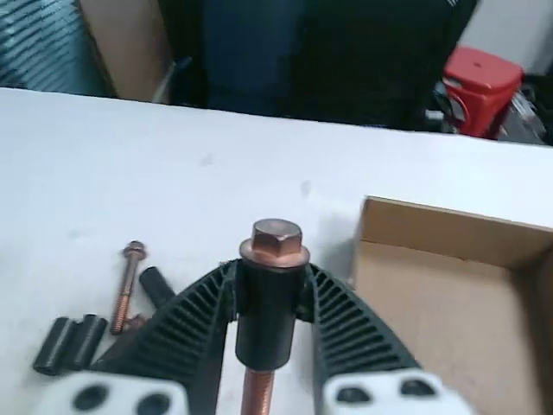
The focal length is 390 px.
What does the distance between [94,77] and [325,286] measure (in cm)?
113.2

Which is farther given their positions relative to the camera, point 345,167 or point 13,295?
point 345,167

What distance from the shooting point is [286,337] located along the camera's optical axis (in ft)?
0.423

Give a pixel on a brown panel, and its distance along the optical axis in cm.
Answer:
(122, 44), 107.8 cm

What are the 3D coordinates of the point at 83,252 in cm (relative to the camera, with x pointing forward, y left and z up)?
(33.1, 17.1, -3.7)

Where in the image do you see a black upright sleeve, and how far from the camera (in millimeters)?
[270, 324], 123 millimeters

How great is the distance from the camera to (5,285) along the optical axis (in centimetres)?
30.6

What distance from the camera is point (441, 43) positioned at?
1.887 ft

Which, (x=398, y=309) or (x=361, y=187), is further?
(x=361, y=187)

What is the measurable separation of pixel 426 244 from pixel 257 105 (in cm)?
28.6

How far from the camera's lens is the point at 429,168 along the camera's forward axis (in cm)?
42.1

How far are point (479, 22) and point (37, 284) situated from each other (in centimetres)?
173.7

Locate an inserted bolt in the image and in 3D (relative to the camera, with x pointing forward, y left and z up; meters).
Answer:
[276,245], at (0.115, 0.002, -0.011)

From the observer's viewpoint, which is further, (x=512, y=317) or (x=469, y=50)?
(x=469, y=50)

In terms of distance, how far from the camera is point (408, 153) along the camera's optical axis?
0.439 meters

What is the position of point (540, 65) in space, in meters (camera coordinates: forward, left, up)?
(1.621, -1.062, 0.593)

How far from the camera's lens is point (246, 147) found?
0.441 meters

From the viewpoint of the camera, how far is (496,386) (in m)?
0.259

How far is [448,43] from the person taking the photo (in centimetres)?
57.5

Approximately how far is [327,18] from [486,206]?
330mm
